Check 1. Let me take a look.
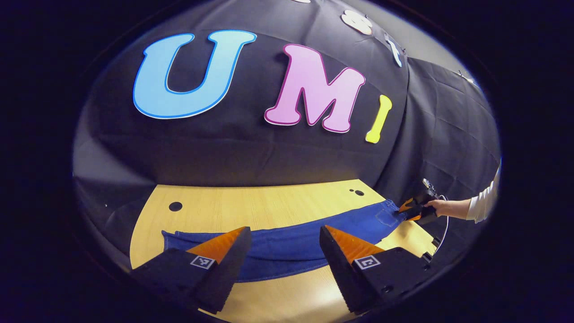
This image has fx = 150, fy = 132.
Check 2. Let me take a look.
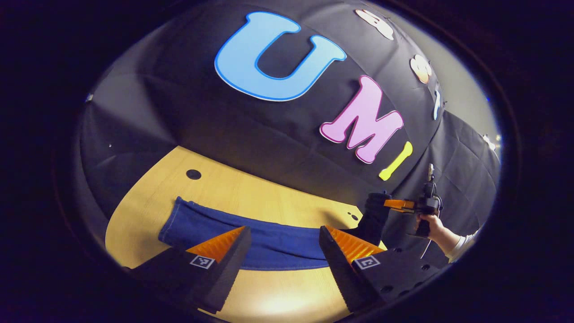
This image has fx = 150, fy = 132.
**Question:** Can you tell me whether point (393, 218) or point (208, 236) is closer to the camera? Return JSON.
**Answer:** {"value": "point (208, 236)"}

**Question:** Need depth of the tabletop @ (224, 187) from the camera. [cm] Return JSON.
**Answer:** {"value_cm": 42}

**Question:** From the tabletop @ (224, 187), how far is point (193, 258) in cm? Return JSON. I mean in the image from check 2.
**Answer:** {"value_cm": 38}

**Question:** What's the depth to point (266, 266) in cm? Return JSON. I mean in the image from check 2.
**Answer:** {"value_cm": 26}

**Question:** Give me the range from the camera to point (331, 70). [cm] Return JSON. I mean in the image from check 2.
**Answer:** {"value_cm": 32}

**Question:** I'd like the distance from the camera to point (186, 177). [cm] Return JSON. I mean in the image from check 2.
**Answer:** {"value_cm": 35}

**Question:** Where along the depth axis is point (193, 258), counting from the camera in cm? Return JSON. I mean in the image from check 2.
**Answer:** {"value_cm": 6}

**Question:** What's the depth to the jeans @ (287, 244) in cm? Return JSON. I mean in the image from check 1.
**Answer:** {"value_cm": 34}

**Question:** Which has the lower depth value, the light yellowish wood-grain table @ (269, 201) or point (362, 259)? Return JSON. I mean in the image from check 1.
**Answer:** {"value": "point (362, 259)"}

